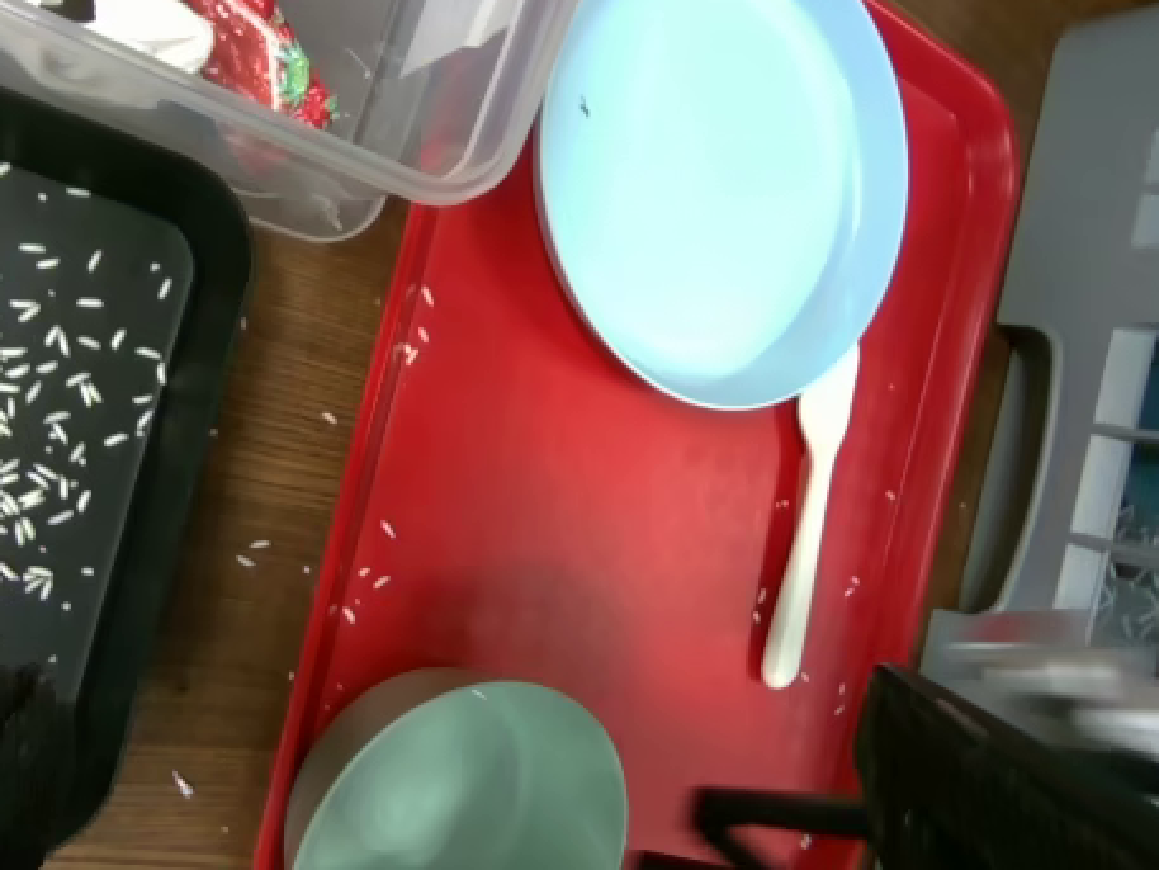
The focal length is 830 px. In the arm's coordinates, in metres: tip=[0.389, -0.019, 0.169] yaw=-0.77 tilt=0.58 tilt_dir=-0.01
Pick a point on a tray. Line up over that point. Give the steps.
Tray: at (566, 511)
Spot straight below the gripper: (212, 485)
Error right in the picture ≈ 0.131 m
Error up in the picture ≈ -0.018 m
Picture right, in the arm's axes = (cos(yaw), sin(yaw)) = (cos(-0.77), sin(-0.77)) = (0.718, -0.696)
Picture up, in the arm's axes = (-sin(yaw), cos(yaw)) = (0.696, 0.718)
Move = error right × picture right + error up × picture up = 0.131 × (0.718, -0.696) + (-0.018) × (0.696, 0.718) = (0.082, -0.104) m
Target = tip + move = (0.389, -0.019) + (0.082, -0.104) = (0.471, -0.123) m
Length of the move = √(0.082² + (-0.104)²) = 0.132 m
Lined up already (within 0.02 m)? 0.132 ≥ 0.02, so no
